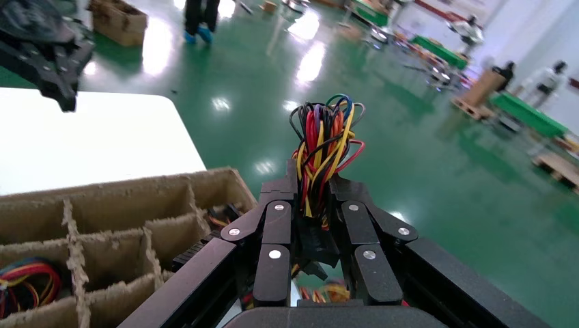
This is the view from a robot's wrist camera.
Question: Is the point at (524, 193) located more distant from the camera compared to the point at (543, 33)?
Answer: No.

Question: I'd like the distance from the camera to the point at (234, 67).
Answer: Approx. 330 cm.

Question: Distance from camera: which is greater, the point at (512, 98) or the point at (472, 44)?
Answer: The point at (472, 44).

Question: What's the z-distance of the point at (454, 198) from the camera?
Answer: Approx. 278 cm.

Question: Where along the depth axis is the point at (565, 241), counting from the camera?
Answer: Approx. 290 cm.

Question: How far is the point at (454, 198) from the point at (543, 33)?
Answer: Approx. 483 cm.

